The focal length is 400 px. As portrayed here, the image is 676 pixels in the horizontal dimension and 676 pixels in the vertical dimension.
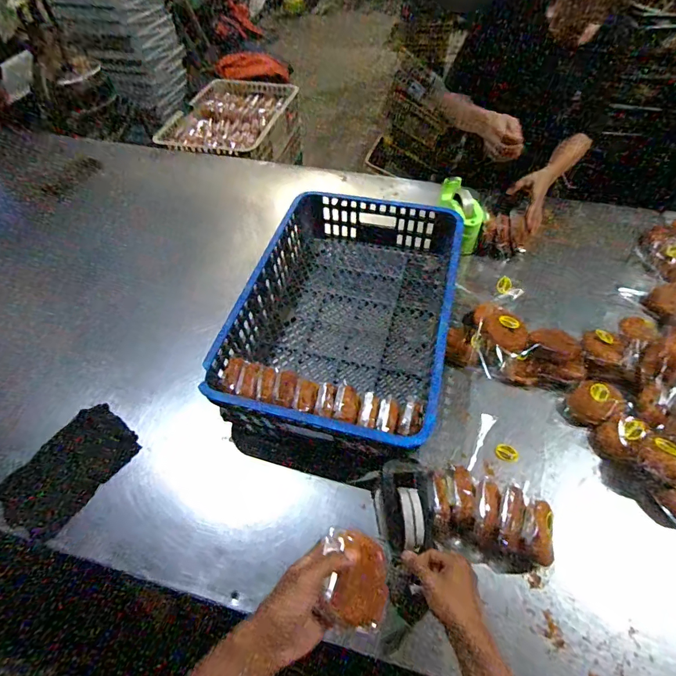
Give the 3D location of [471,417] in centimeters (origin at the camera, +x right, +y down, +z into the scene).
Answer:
(26.7, 16.0, 80.2)

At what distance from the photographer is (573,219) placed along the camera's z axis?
1.104m

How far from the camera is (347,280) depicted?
1.028 meters

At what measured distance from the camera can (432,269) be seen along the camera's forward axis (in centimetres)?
102.8

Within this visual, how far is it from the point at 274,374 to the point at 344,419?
16.4 centimetres

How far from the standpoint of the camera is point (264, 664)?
38.1 cm

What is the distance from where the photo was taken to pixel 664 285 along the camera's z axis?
0.949 meters

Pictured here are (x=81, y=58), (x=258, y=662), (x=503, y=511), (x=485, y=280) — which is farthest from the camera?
(x=81, y=58)

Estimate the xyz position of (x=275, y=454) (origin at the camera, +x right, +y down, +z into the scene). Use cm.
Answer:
(-11.9, 22.2, 76.3)

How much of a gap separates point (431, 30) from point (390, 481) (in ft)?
8.267

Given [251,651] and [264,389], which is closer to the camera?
[251,651]

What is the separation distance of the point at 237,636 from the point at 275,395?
1.303ft

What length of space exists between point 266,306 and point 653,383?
78.3 centimetres

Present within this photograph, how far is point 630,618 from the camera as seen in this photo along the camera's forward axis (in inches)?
23.63

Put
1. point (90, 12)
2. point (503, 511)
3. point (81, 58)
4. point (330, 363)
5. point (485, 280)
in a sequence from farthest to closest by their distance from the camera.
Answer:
1. point (90, 12)
2. point (81, 58)
3. point (485, 280)
4. point (330, 363)
5. point (503, 511)

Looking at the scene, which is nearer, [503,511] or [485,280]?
[503,511]

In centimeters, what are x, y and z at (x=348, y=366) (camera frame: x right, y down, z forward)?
(2.2, 6.2, 88.0)

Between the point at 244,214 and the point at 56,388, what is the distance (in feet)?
2.298

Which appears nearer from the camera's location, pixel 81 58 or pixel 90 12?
pixel 81 58

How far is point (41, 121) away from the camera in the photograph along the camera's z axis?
1565mm

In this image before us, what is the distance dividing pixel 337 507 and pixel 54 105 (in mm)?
1873

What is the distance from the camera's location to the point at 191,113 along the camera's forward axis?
5.635ft

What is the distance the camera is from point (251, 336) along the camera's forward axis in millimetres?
885
